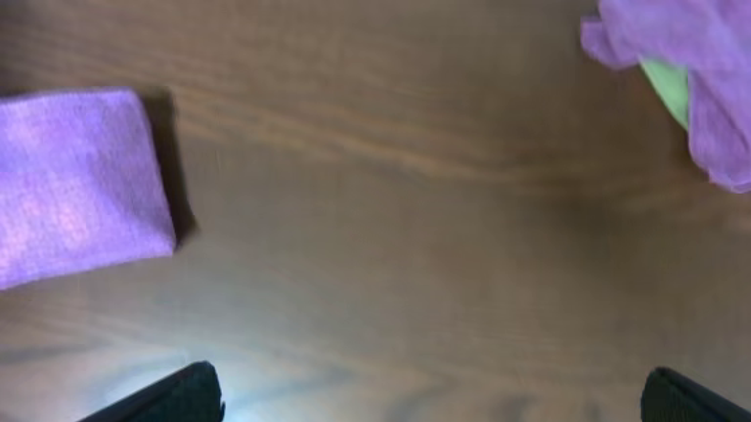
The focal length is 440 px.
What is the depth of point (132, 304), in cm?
34.7
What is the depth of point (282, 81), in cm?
39.2
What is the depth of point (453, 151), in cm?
40.2
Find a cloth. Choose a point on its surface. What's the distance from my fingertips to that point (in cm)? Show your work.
Where the fingertips would meet: at (424, 400), depth ≈ 9.5 cm
Cloth: at (85, 214), depth ≈ 31.0 cm
Ahead = object depth - fingertip depth = 31.0 - 9.5 = 21.5 cm
Right of the fingertips ≈ -24.4 cm
Down from the fingertips ≈ -5.3 cm
Total distance = √(ahead² + right² + down²) = √(21.5² + (-24.4)² + (-5.3)²) = 32.9 cm
